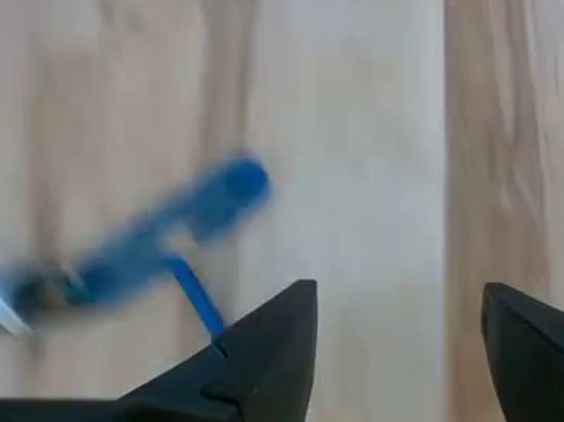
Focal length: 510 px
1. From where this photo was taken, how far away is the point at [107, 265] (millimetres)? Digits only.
183
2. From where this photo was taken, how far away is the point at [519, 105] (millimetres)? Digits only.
163
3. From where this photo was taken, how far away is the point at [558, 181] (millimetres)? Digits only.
155
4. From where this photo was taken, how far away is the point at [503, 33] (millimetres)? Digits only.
169
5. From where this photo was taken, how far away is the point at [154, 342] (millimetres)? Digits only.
175
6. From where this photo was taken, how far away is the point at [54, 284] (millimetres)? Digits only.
170
